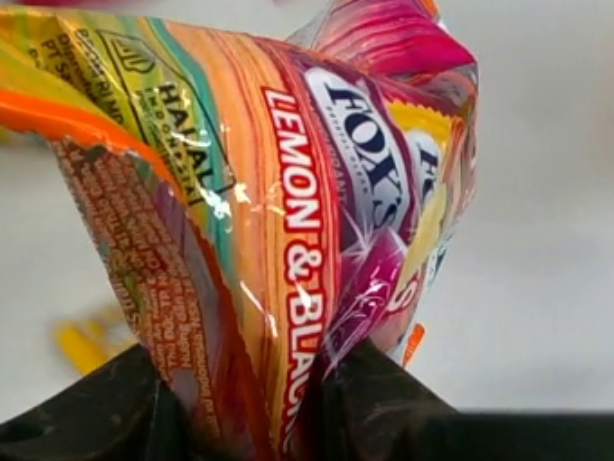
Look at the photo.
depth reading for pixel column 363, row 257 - 3.9 in
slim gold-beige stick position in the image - no slim gold-beige stick in this image
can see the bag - yes
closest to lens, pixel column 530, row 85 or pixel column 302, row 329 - pixel column 302, row 329
